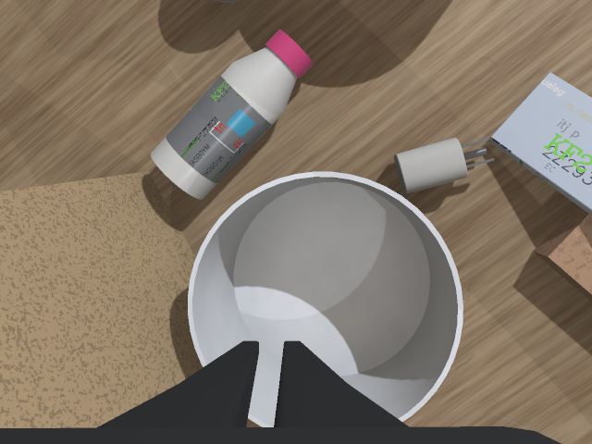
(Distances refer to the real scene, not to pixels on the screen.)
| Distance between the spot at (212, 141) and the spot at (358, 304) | 14.4 cm |
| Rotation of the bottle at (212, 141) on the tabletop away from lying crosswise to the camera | 46° |
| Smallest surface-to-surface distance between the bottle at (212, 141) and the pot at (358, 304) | 2.9 cm |
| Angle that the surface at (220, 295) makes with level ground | 88° |
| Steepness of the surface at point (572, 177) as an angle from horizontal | 22° |
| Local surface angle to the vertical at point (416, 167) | 89° |
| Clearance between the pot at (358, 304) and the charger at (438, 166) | 0.7 cm |
